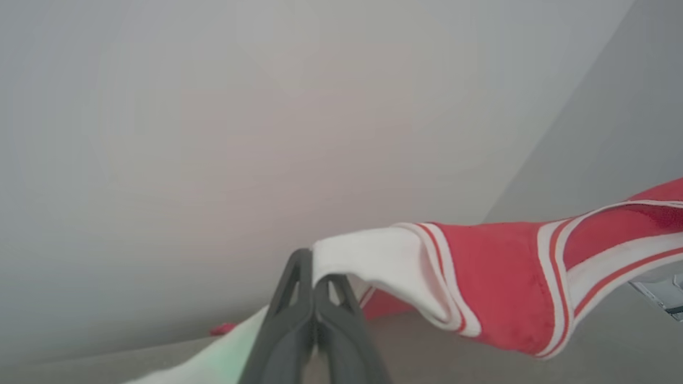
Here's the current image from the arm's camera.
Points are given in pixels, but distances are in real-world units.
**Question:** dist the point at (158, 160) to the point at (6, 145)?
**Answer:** ~129 mm

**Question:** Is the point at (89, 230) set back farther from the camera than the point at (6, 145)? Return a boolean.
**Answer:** true

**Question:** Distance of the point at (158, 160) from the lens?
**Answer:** 348 mm or so.

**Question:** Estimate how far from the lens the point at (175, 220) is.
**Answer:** It's about 392 mm away.

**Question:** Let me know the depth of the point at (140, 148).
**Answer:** Somewhere near 336 mm.

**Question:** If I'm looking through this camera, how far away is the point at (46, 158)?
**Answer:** 312 mm.

